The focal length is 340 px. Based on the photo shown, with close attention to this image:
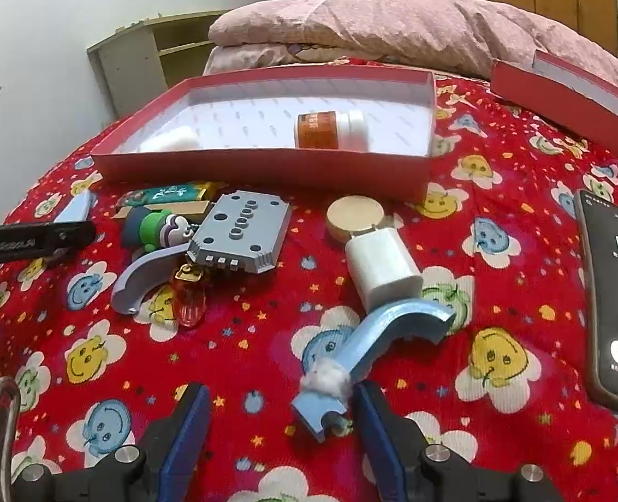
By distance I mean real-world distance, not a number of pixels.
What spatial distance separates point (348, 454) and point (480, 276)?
0.329 ft

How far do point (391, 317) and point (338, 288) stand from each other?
0.039 metres

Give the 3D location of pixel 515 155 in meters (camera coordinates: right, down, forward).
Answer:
(0.162, -0.081, 0.223)

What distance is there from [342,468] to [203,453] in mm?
53

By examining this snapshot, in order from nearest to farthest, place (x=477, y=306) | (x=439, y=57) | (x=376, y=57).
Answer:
1. (x=477, y=306)
2. (x=439, y=57)
3. (x=376, y=57)

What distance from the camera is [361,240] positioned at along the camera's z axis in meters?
0.143

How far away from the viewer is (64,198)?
274mm

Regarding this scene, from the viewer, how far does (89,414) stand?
0.118 m

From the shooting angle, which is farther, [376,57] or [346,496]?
[376,57]

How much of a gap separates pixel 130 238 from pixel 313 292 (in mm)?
117

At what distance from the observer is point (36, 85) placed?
0.940m

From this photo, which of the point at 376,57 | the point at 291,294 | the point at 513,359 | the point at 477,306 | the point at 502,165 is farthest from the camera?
the point at 376,57

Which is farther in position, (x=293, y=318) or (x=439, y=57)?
(x=439, y=57)

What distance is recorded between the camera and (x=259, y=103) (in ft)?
1.095

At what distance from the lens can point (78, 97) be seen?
1167mm

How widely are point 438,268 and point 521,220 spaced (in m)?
0.070

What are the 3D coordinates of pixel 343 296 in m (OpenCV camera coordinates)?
(0.016, 0.021, 0.154)

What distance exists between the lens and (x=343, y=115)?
7.70 inches

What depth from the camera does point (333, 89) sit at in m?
0.321

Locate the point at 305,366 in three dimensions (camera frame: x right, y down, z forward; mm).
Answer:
(-1, 47, 131)

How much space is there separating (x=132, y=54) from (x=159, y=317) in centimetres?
151.9

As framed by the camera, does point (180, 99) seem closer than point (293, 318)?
No

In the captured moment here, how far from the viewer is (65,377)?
0.434 feet
